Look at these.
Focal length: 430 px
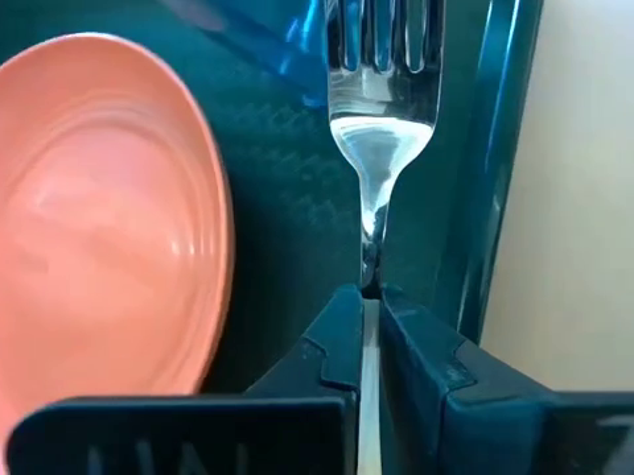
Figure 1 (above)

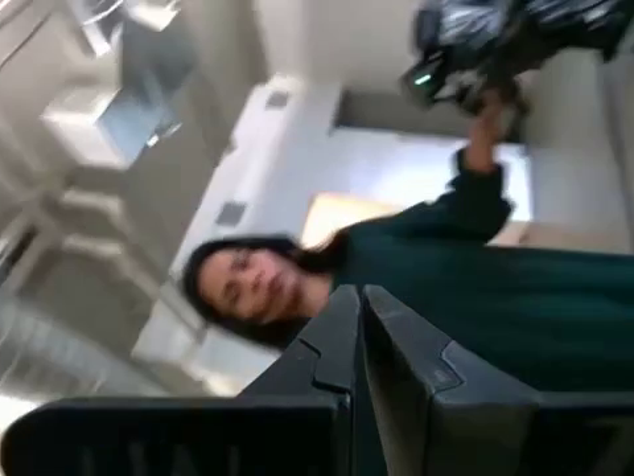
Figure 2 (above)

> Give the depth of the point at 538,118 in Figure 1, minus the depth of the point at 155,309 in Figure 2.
-2.782 m
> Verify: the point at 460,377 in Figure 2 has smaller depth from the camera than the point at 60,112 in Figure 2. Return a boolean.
True
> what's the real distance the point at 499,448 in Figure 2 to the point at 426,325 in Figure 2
0.039 m
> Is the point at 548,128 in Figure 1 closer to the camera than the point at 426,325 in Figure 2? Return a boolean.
False
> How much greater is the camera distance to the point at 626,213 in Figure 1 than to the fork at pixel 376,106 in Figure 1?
0.060 m
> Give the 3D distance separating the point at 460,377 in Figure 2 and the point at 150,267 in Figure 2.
2.814 m
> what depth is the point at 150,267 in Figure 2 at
2.670 m
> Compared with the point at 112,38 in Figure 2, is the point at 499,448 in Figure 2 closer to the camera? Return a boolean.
True
